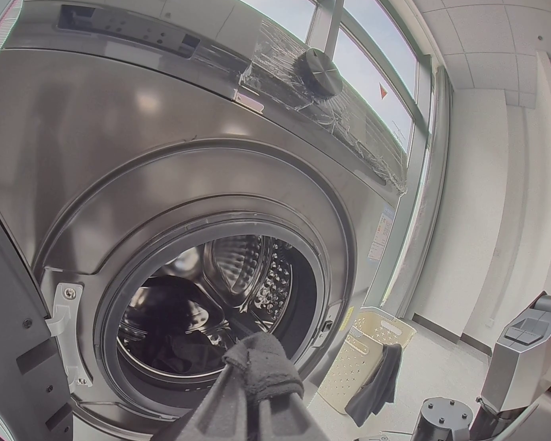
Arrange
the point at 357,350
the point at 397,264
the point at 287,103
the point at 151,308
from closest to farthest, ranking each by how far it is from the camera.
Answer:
the point at 287,103, the point at 151,308, the point at 357,350, the point at 397,264

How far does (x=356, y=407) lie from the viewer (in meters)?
0.494

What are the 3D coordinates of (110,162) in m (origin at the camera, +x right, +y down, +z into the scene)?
(-0.118, -0.047, 0.122)

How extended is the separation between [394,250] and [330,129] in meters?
1.979

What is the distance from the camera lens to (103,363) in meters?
0.133

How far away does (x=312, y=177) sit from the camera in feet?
0.803

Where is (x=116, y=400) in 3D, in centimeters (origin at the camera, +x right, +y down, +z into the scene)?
(-18.8, 21.5, 14.5)

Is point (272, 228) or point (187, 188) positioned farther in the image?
point (272, 228)

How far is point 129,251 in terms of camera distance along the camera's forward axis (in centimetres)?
14.5

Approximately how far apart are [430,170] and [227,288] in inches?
88.53

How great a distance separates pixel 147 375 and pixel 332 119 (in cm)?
43.3

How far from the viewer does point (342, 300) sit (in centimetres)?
35.4

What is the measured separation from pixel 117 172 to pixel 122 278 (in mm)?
89

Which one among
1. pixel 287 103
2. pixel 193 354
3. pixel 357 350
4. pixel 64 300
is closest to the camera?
pixel 64 300

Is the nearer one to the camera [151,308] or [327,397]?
[151,308]

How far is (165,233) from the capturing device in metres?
0.160

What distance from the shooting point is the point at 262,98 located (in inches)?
7.09

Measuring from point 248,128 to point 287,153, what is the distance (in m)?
0.051

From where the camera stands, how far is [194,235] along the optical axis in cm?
17.4

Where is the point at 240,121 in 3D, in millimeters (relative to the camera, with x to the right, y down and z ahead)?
(-29, -89, 176)

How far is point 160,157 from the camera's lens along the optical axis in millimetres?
145

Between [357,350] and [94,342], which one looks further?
[357,350]

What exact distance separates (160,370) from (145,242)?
258mm
